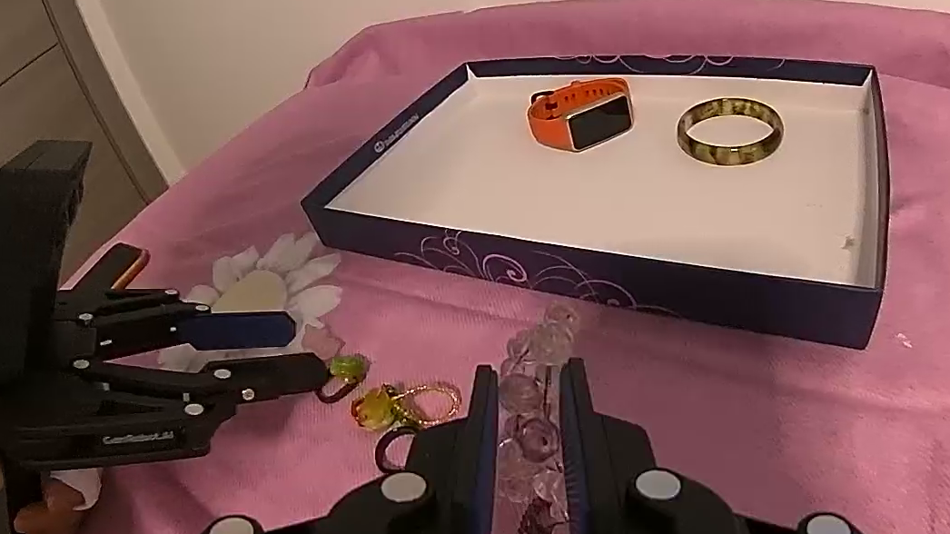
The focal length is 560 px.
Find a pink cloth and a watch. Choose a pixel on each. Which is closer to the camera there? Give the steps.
Pink cloth: pixel (927, 479), depth ≈ 13.2 cm
Watch: pixel (584, 113), depth ≈ 31.6 cm
Comparison: 13.2 < 31.6
Closer: pink cloth
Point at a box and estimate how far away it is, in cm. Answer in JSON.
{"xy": [776, 244], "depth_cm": 23.1}
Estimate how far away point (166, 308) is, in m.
0.23
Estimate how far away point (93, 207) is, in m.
1.06
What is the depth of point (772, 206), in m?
0.25
